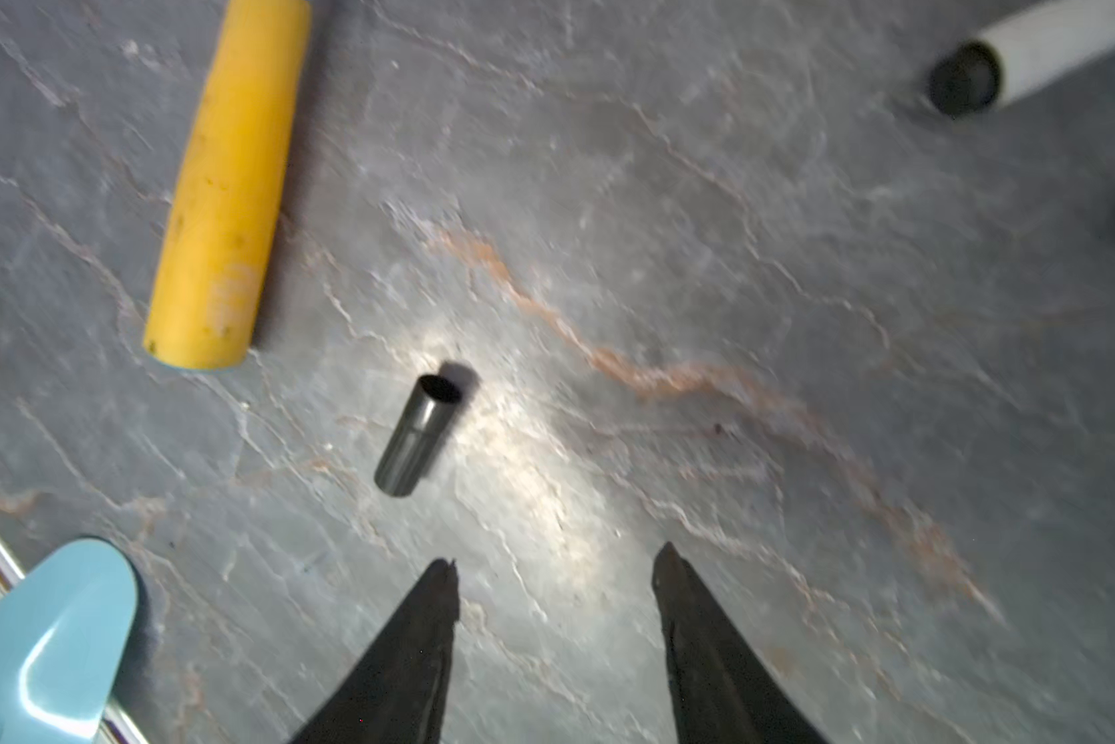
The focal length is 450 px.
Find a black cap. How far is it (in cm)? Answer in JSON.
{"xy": [966, 73], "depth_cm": 9.1}
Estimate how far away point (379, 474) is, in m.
0.138
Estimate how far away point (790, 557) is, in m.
0.123
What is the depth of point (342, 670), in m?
0.163
